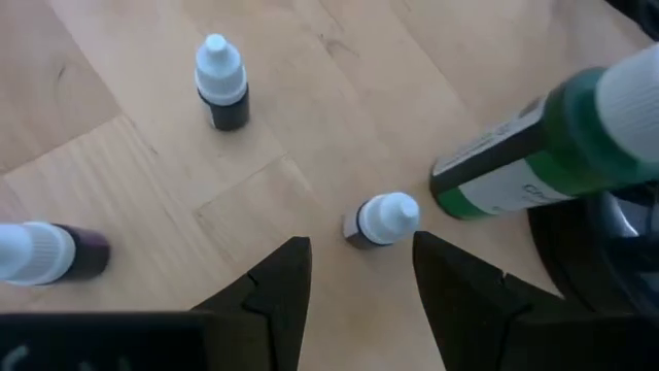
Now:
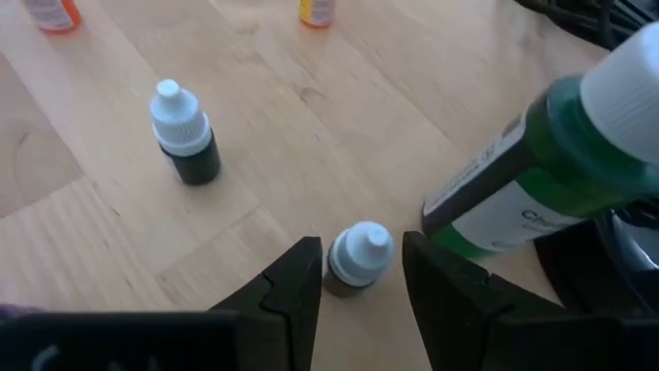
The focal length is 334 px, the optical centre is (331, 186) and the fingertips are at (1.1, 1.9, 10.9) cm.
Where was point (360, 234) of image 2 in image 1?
[392, 204]
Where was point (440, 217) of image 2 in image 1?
[448, 180]
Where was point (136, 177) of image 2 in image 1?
[171, 119]
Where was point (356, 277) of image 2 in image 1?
[379, 236]
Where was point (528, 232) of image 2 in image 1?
[526, 202]
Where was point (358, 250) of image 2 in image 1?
[388, 217]
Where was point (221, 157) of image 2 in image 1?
[251, 105]
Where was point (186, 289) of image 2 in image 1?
[220, 225]
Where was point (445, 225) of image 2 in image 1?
[452, 187]
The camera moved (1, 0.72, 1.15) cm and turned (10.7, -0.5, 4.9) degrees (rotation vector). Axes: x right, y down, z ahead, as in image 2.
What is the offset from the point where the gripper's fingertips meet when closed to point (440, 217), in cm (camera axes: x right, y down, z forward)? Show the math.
In image 1: (448, 180)
Lens distortion: small, but there's too little parallax to triangulate reliably
Estimated depth ≈ 12.9 cm
Right of the camera = (x - centre x) · depth / focal length = (440 - 331) · 12.9 / 334 = 4.2 cm
Down from the camera = (y - centre y) · depth / focal length = (217 - 186) · 12.9 / 334 = 1.2 cm
From the fingertips = (right, down, depth) - fingertips = (4.2, 1.2, 12.9) - (1.1, 1.9, 10.9) = (3.1, -0.7, 2.0) cm
Is that point where the fingertips would close? no
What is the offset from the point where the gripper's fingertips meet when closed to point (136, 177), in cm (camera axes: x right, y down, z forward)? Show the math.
In image 1: (171, 119)
Lens distortion: small
Corrected for the turn = (171, 119) rotated by (-10.7, 0.5, -4.9) degrees = (175, 196)
Disparity in x = 175 - 136 = 39 px
Pixels from centre = 175 - 331 = -156 px
Depth = (focal length · move right - pixels from centre · move ahead) / disparity = (334 · 1 - (-156) · 1.15) / 39 = (334 - (-179.4)) / 39 = 513.4 / 39 = 13.2 cm
Right of the camera = (x - centre x) · depth / focal length = (136 - 331) · 13.2 / 334 = -7.7 cm
Down from the camera = (y - centre y) · depth / focal length = (177 - 186) · 13.2 / 334 = -0.4 cm
From the fingertips = (right, down, depth) - fingertips = (-7.7, -0.4, 13.2) - (1.1, 1.9, 10.9) = (-8.8, -2.3, 2.3) cm
Is that point where the fingertips would close? no
